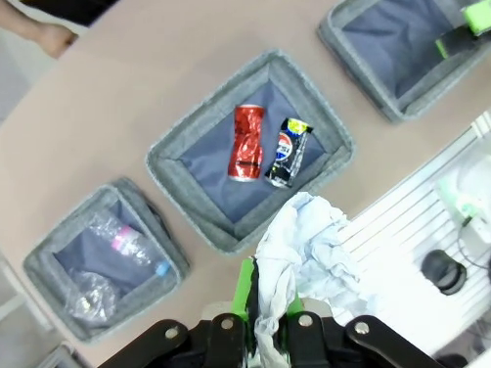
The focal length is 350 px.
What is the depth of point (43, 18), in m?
1.470
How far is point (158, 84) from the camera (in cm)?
61.1
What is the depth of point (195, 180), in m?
0.625
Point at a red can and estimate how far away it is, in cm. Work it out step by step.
Location: (245, 161)
Edges: (243, 181), (252, 105)
Span in pixels = sqrt((252 - 243)**2 + (181 - 105)**2) = 77 px
Physical span ~ 12.5 cm
Distance = focal length * physical span / span in pixels = 350 * 12.5 / 77 = 56.8 cm
